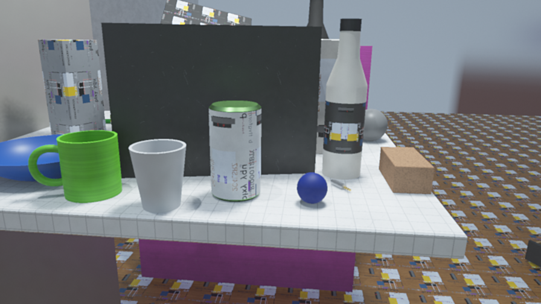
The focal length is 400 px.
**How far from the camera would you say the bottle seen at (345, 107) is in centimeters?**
About 56.4 centimetres from the camera.

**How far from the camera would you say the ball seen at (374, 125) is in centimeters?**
About 78.6 centimetres from the camera.

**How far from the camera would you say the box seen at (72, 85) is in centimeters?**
About 73.5 centimetres from the camera.

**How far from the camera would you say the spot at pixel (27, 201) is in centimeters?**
About 49.9 centimetres from the camera.

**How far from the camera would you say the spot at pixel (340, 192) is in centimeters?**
About 54.3 centimetres from the camera.

